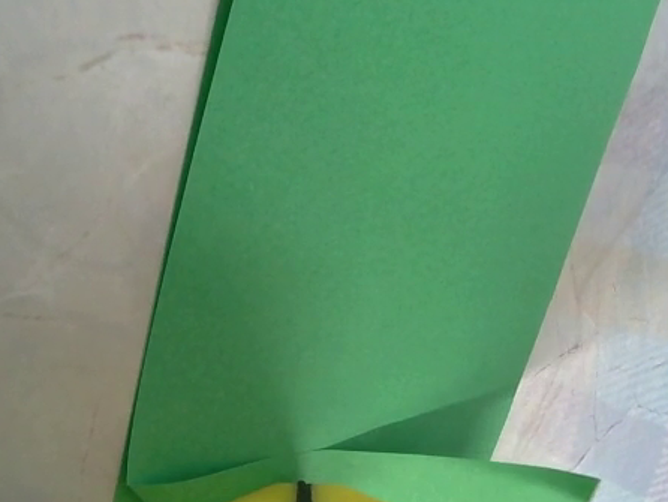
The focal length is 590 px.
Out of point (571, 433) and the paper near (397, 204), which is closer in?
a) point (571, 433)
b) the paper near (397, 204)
b)
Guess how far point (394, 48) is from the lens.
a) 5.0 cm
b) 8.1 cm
b)
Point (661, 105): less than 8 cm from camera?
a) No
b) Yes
a)
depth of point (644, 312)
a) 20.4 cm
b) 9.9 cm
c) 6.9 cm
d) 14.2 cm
a)
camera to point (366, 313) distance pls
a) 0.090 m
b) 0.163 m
a)
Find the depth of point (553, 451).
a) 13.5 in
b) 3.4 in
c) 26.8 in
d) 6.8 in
d)
